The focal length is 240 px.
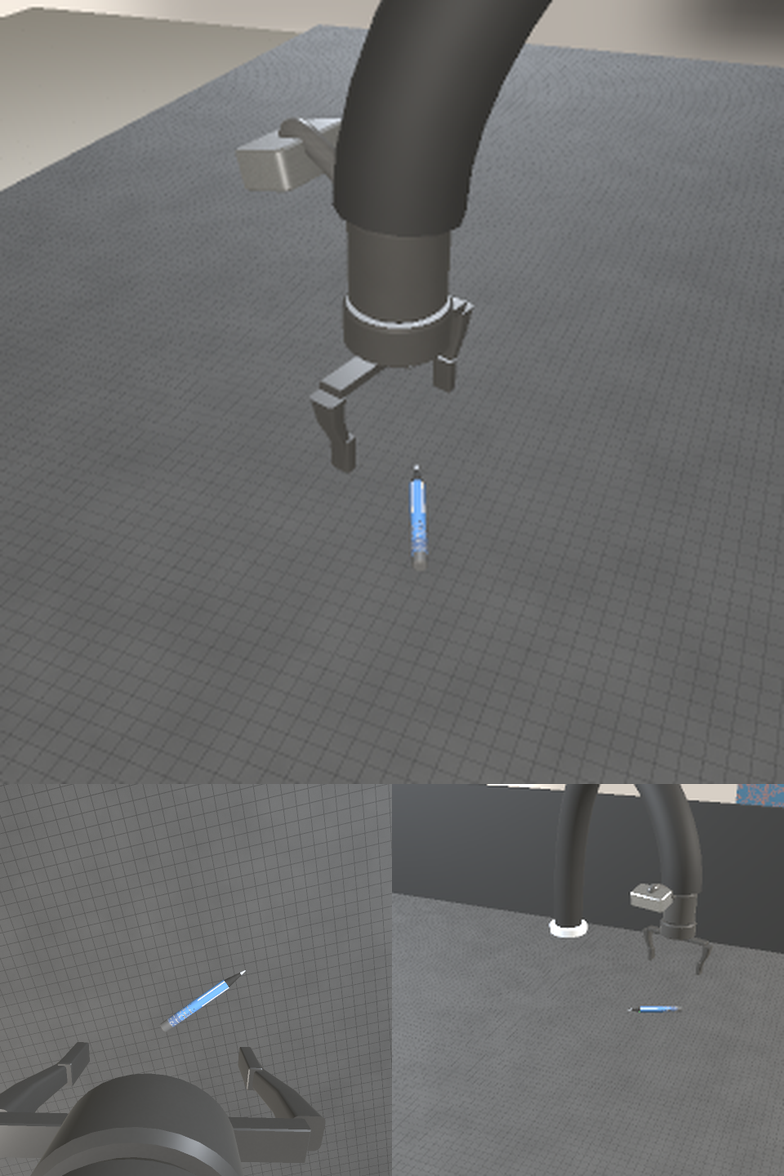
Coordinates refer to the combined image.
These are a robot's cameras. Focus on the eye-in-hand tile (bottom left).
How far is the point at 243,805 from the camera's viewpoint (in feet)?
0.696

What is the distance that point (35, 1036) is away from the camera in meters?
0.245

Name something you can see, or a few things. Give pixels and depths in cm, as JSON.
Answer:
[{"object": "pen", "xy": [199, 1002], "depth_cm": 23.6}]

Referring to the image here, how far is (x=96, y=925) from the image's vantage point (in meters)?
0.226

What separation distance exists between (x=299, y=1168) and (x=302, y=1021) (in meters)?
0.189

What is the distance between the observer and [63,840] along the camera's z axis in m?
0.210

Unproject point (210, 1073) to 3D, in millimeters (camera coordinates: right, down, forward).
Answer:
(16, 102, 263)

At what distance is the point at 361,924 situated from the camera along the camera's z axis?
238 millimetres

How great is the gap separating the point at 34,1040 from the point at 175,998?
156 millimetres

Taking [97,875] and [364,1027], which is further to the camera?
[364,1027]

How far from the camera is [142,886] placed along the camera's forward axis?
0.726ft

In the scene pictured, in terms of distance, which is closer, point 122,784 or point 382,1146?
point 122,784

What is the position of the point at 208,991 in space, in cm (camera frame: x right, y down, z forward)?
(1.2, 1.1, 23.7)

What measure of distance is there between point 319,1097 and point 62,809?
1.269 feet

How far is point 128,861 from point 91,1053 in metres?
0.196

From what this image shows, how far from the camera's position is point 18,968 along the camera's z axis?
0.756ft

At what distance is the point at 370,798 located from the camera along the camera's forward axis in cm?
21.6

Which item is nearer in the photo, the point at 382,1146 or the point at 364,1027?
the point at 364,1027
